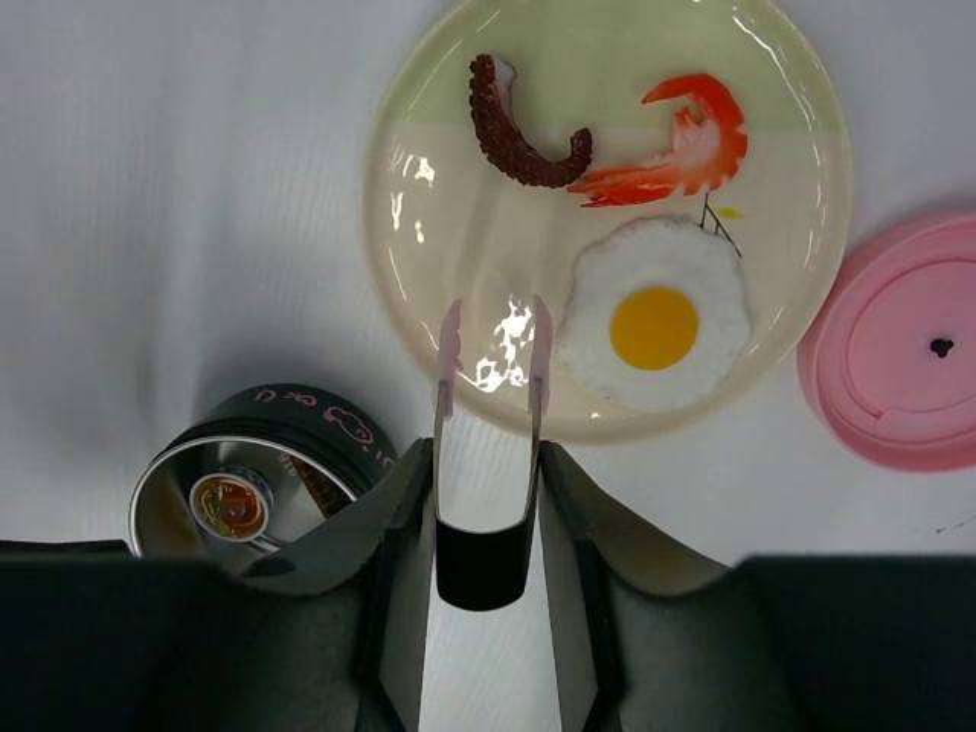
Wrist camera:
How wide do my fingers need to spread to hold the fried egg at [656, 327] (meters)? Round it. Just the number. 0.08
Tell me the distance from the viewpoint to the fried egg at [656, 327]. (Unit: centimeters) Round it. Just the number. 27
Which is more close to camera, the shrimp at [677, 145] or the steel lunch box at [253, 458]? shrimp
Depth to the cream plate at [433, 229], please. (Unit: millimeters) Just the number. 269
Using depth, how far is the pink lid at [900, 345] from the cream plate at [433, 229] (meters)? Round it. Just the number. 0.22
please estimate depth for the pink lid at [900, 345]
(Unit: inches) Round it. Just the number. 11
